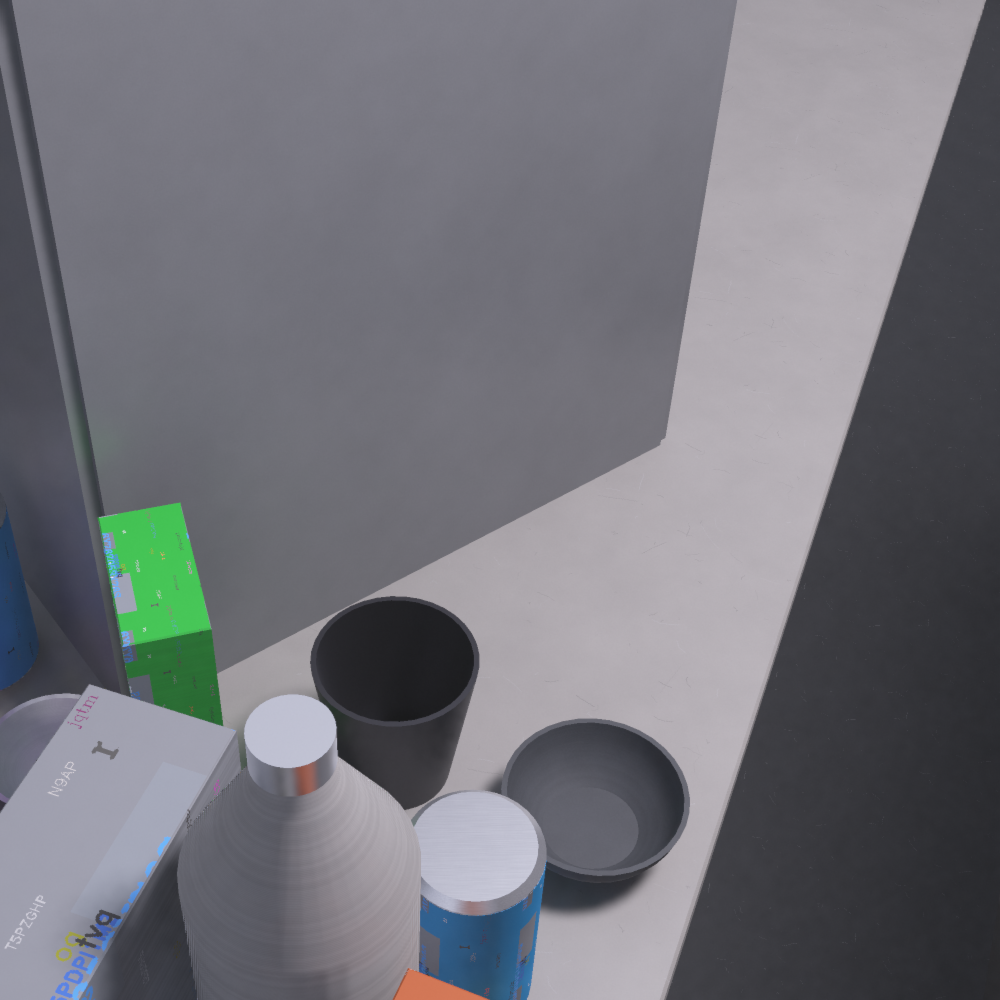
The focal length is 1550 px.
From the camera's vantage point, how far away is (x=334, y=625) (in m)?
0.833

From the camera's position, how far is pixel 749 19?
155.2 cm

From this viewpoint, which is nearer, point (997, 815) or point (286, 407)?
point (286, 407)

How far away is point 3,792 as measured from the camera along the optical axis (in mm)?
838

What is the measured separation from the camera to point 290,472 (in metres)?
0.857

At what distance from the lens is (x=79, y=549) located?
0.824 m

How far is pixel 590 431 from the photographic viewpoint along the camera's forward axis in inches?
40.20

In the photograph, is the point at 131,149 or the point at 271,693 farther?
the point at 271,693

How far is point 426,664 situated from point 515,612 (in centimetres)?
11.4

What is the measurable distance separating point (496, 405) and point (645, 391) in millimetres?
138

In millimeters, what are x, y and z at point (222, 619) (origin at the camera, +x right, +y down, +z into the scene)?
(-160, 69, 895)

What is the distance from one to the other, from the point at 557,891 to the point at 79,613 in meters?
0.311

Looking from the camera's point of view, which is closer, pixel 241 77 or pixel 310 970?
pixel 310 970

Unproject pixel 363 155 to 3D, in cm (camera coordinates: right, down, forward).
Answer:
(-6.6, -16.7, 75.3)

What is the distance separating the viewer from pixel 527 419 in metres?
0.968

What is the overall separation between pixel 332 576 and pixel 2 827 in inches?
14.35

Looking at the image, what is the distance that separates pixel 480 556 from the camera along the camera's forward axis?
100.1 cm
